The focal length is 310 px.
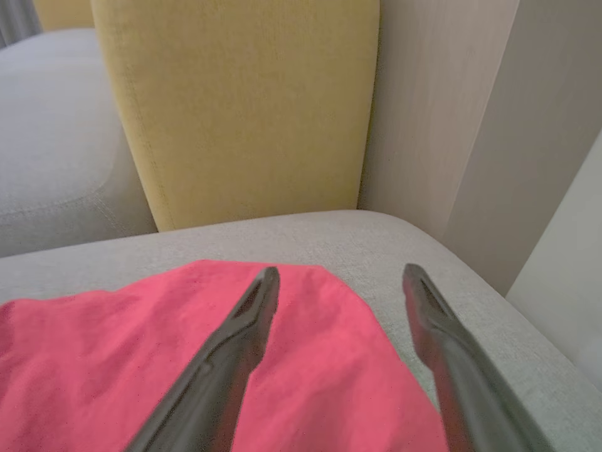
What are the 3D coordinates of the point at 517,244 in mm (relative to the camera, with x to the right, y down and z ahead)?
(332, 27, 436)

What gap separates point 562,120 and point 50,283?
51.3 cm

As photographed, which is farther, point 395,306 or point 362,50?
point 362,50

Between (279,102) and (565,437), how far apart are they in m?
0.384

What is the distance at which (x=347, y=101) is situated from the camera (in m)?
0.397

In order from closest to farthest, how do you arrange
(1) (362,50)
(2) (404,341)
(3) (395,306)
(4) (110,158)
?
(2) (404,341) → (3) (395,306) → (1) (362,50) → (4) (110,158)

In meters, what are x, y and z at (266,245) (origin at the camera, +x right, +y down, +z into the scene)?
(-0.031, 0.018, 0.290)

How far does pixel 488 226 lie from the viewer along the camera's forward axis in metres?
0.391

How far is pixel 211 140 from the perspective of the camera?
14.79 inches

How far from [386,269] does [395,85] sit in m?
0.273

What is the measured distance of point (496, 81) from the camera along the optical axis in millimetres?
280

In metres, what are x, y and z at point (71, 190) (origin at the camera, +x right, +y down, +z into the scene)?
(-0.297, -0.045, 0.435)

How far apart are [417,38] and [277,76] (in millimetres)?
172

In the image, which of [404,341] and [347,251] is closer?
[404,341]

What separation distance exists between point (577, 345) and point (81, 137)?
86.2cm

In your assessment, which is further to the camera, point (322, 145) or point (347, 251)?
point (322, 145)

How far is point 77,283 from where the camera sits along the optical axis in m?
0.236

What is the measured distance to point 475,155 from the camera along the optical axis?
32.3 centimetres

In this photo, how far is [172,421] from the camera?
58 millimetres

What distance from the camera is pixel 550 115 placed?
0.313 meters

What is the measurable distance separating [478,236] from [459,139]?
143 millimetres

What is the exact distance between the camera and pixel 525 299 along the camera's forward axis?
0.487 m

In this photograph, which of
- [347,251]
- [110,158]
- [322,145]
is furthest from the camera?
[110,158]
